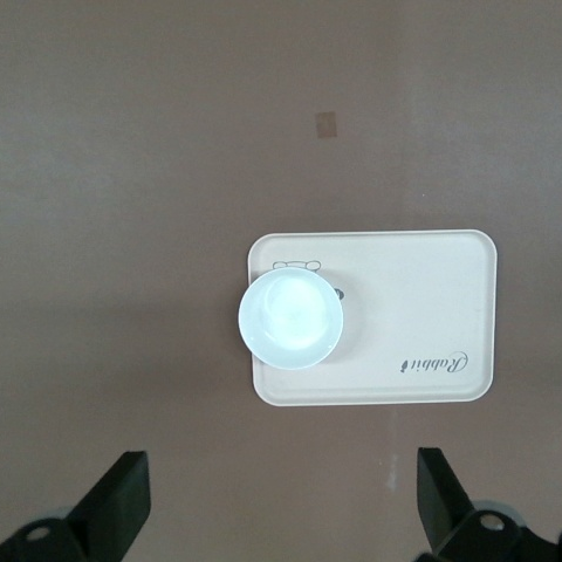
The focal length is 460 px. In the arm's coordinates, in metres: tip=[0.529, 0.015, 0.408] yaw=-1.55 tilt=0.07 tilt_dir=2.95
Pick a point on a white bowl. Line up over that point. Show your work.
White bowl: at (290, 316)
Going straight down, the gripper lands at: (310, 288)
Offset right in the image: about -0.024 m
Offset up in the image: about -0.036 m
Image right, in the arm's axes = (cos(yaw), sin(yaw)) = (cos(-1.55), sin(-1.55)) = (0.021, -1.000)
Image up, in the arm's axes = (-sin(yaw), cos(yaw)) = (1.000, 0.021)
Move = offset right * image right + offset up * image up = -0.024 * (0.021, -1.000) + (-0.036) * (1.000, 0.021) = (-0.037, 0.023) m
New position = tip + move = (0.529, 0.015) + (-0.037, 0.023) = (0.492, 0.038) m
Distance to move = sqrt((-0.037)^2 + 0.023^2) = 0.044 m
Lined up before moving (within 0.02 m)? 0.044 >= 0.02, so no
